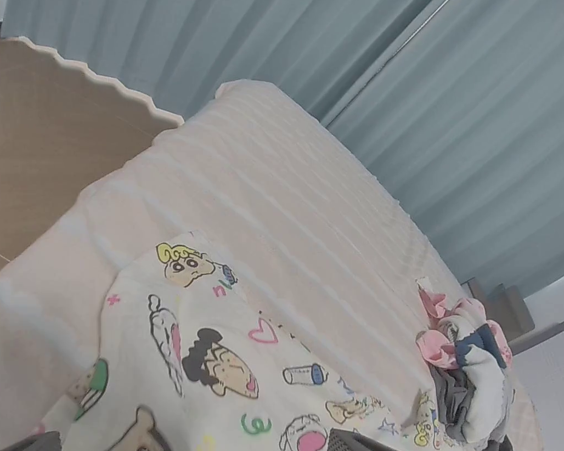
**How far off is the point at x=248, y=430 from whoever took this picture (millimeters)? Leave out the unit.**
162

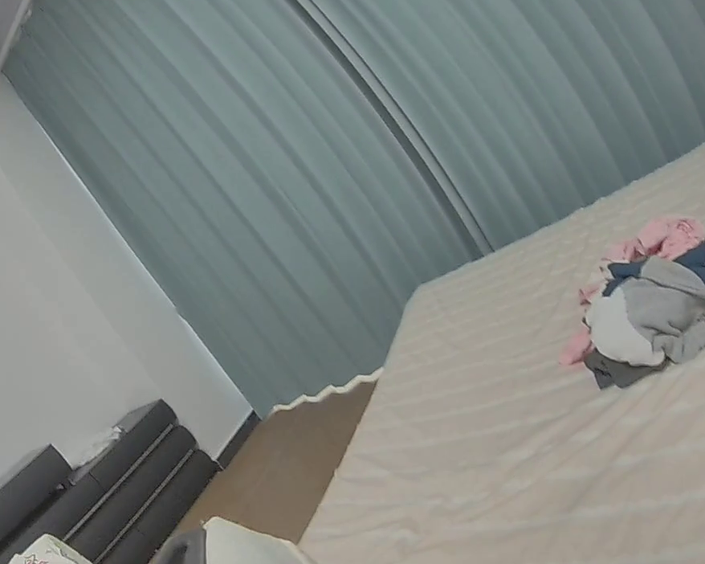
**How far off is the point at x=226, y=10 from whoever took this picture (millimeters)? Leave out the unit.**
1603

